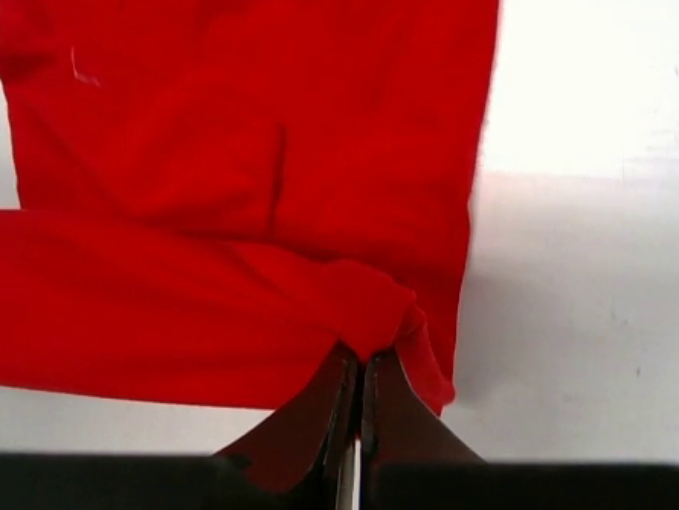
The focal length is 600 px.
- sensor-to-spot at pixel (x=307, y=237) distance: 11 in
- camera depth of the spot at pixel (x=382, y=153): 11 in
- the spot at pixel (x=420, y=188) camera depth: 11 in
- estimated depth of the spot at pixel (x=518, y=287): 11 in
